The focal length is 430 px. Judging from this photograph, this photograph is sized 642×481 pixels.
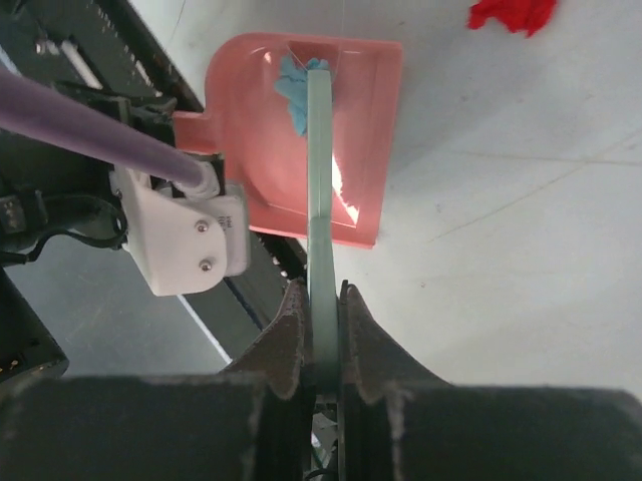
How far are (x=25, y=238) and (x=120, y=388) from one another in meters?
0.20

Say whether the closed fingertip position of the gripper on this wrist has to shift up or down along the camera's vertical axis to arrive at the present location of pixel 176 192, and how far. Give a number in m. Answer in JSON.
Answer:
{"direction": "up", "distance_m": 0.036}

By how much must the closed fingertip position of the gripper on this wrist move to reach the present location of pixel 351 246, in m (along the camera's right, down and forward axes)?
(0.021, -0.013, 0.179)

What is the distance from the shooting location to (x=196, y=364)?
18.59 inches

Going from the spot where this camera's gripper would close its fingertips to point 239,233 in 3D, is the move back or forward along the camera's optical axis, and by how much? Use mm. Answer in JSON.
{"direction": "forward", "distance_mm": 43}

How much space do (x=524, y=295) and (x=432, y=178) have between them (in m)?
0.11

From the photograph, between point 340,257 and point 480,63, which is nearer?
point 480,63

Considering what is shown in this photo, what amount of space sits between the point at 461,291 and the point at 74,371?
52.0 centimetres

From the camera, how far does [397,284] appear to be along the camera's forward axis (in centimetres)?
34.0

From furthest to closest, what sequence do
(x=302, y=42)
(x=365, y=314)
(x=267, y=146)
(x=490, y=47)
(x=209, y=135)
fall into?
(x=267, y=146) → (x=209, y=135) → (x=302, y=42) → (x=490, y=47) → (x=365, y=314)

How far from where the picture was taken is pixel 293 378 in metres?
0.07

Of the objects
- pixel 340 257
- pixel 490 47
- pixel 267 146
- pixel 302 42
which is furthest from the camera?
pixel 340 257

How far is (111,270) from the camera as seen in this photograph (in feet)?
1.52

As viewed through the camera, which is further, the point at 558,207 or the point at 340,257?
the point at 340,257

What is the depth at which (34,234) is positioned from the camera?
0.20 metres

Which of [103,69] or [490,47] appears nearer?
[490,47]

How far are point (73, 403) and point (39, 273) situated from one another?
58.0 cm

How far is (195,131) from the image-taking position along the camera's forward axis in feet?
0.98

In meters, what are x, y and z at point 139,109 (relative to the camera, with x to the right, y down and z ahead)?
(-0.087, -0.063, 0.210)

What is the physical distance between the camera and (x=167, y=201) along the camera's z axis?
17.5 centimetres

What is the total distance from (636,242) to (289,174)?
23.8 centimetres

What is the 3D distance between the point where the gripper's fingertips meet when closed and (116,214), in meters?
0.12

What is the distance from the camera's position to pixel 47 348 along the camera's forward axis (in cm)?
16.7

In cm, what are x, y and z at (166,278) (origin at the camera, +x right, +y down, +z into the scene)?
(-6.7, 1.6, 18.9)

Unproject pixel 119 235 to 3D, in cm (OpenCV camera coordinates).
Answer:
(-9.9, -0.2, 21.7)

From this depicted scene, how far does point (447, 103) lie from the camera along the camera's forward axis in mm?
274

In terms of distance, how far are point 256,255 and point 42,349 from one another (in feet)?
0.73
